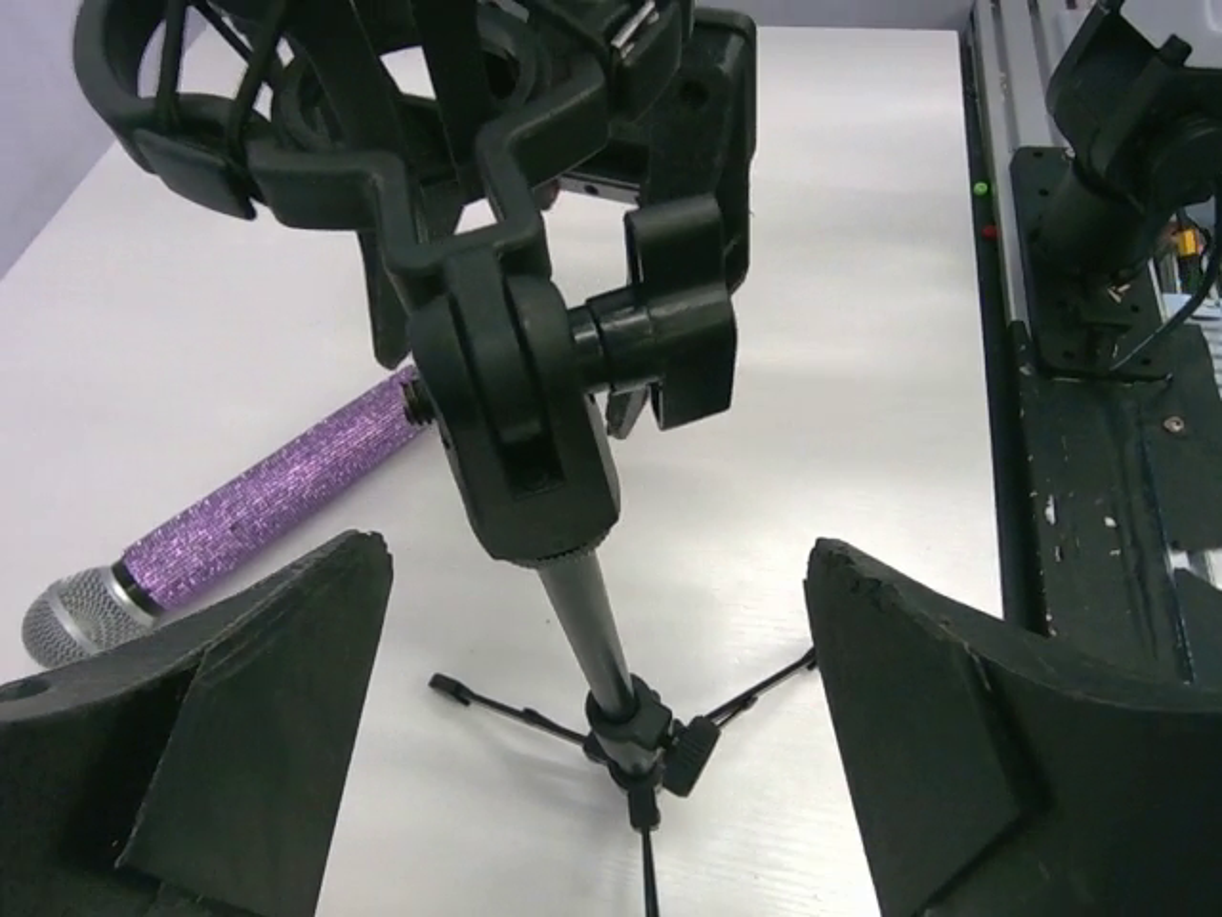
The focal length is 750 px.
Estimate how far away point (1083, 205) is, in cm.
42.6
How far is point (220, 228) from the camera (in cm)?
56.7
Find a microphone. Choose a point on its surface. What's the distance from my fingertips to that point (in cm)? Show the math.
Where the fingertips would meet: at (595, 554), depth ≈ 14.9 cm
Microphone: at (104, 606), depth ≈ 36.2 cm
Forward = object depth - fingertip depth = 36.2 - 14.9 = 21.3 cm
Right of the fingertips ≈ -24.5 cm
Down from the fingertips ≈ 5.2 cm
Total distance = √(forward² + right² + down²) = √(21.3² + (-24.5)² + 5.2²) = 32.9 cm
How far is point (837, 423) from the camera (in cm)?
42.9
